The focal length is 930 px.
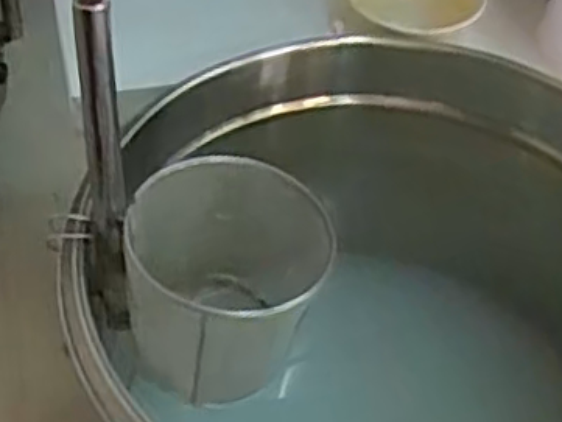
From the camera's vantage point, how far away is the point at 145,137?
0.949 m

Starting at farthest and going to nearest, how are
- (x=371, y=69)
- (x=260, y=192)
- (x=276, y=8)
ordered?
(x=276, y=8), (x=371, y=69), (x=260, y=192)

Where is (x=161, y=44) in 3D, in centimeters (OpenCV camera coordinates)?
(-15.5, -21.5, 118.8)

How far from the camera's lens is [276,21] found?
3.808 feet

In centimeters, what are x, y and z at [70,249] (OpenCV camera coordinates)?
(-16.7, 3.1, 73.7)

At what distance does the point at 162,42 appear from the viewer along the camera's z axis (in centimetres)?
118.7

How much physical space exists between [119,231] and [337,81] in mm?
306

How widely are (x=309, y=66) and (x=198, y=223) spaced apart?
7.86 inches

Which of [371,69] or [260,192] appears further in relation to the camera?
[371,69]

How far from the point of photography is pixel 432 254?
117.4 centimetres

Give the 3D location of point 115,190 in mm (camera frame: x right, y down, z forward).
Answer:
(-122, -15, 687)

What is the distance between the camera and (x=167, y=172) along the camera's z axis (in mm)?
760

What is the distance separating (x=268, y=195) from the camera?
2.681 feet

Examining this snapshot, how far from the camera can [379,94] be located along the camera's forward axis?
0.927 m

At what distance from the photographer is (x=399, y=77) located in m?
0.908

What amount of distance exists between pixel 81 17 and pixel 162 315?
0.898 feet

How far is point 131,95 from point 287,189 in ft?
0.662

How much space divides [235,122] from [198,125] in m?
0.042

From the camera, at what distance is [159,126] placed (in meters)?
0.945

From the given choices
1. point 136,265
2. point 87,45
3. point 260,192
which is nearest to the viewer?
point 87,45

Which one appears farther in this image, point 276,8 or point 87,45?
point 276,8

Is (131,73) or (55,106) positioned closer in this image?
(131,73)

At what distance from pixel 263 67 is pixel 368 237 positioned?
33.4 cm
